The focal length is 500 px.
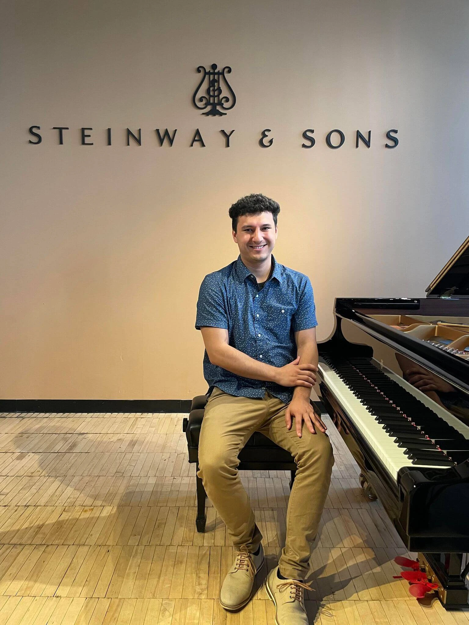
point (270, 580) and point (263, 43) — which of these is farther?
point (263, 43)

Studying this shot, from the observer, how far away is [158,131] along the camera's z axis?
3.51 m

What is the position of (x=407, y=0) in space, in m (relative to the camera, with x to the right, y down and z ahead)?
(1.16, -2.11, 3.38)

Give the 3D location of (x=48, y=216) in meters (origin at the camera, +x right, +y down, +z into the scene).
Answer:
(-1.34, -0.69, 3.61)

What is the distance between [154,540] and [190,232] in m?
2.14

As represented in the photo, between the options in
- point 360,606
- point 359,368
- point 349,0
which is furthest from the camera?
point 349,0

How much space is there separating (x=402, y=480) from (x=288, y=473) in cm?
165

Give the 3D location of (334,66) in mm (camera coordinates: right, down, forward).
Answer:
(690, -1696, 3443)

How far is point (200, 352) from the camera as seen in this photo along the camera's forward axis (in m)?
3.75

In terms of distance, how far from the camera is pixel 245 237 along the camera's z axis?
6.84 ft

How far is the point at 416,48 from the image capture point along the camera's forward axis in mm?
3408

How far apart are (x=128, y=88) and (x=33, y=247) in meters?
1.31

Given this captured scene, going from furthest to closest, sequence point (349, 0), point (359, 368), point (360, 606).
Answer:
point (349, 0), point (359, 368), point (360, 606)

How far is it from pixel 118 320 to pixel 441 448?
2752mm

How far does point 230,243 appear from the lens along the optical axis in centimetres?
363

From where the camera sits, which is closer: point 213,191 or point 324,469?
point 324,469

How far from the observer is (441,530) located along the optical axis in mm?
1173

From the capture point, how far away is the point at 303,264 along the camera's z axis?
3.65 m

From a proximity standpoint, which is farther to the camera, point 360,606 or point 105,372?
point 105,372

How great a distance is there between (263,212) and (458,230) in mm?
2079

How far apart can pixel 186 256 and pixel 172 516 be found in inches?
74.2

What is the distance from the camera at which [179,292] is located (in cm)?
367

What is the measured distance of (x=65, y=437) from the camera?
3.31m
